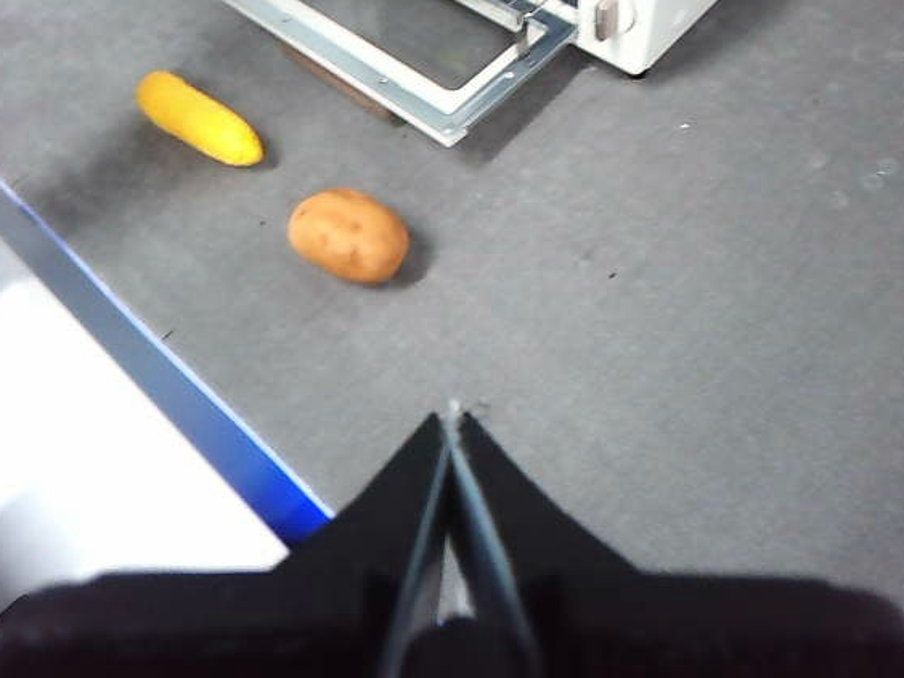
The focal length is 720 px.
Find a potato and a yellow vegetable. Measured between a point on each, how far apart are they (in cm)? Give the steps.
Potato: at (341, 228), depth: about 50.6 cm
Yellow vegetable: at (180, 108), depth: about 59.8 cm
Offset in the image plane: about 18.1 cm
Depth offset = 59.8 - 50.6 = 9.2 cm
Total distance = sqrt(offset in the image plane^2 + depth offset^2) = sqrt(18.1^2 + 9.2^2) = 20.3 cm
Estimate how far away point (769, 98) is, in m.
0.600
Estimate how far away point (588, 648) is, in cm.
5.3
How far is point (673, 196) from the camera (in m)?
0.562
